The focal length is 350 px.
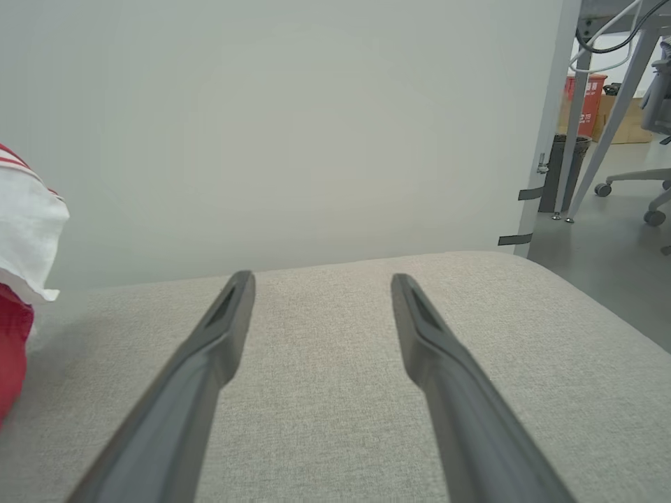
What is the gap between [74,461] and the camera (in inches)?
8.08

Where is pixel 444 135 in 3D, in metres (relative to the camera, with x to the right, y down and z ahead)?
(0.172, -0.185, 0.558)

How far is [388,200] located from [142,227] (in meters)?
0.436

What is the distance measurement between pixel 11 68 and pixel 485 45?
0.700 meters

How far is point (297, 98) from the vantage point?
514 mm

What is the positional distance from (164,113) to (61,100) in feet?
0.521

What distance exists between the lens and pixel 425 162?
576mm

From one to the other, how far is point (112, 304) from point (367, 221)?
40.9 cm

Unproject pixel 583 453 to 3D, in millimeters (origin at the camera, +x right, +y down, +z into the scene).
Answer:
(156, 127, 222)

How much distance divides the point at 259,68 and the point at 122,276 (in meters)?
0.456

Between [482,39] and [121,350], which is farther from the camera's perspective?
[482,39]

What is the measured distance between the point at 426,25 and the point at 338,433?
0.523 meters

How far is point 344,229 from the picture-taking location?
24.33 inches

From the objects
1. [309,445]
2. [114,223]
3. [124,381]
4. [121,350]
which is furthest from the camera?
[114,223]

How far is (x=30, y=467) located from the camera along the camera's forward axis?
7.94 inches

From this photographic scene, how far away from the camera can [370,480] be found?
20.5 cm

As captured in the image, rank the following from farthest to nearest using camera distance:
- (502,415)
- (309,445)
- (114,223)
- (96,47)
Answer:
(114,223)
(96,47)
(309,445)
(502,415)

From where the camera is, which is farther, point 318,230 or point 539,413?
point 318,230

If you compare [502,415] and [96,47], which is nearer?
[502,415]

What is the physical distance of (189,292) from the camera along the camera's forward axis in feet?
1.285

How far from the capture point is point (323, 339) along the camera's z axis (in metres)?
0.311

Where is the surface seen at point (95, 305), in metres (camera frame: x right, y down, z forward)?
(-0.276, 0.062, 0.372)

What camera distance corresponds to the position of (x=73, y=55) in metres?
0.460
